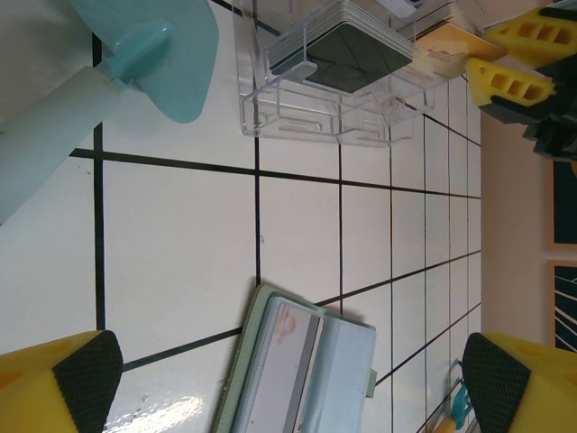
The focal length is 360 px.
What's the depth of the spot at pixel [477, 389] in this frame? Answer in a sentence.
The estimated depth of the spot at pixel [477, 389] from the camera is 8.7 cm.
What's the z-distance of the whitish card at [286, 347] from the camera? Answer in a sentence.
In this image, the depth of the whitish card at [286, 347] is roughly 24.1 cm.
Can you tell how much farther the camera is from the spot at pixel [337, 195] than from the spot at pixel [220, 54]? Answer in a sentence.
The front-to-back separation from the spot at pixel [220, 54] back to the spot at pixel [337, 195] is 9.5 cm.
